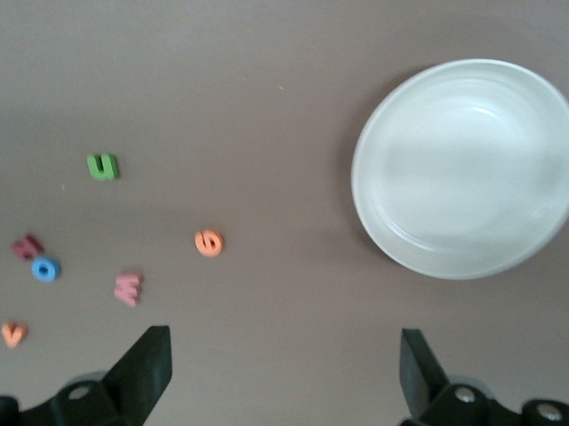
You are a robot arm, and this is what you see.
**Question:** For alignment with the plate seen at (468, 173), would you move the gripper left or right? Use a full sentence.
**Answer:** Aligning the TCP with the plate seen at (468, 173) requires a shift to the right.

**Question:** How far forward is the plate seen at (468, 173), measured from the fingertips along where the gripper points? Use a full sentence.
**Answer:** The forward distance from the fingertips along the gripper's pointing direction to the plate seen at (468, 173) is 20.5 centimetres.

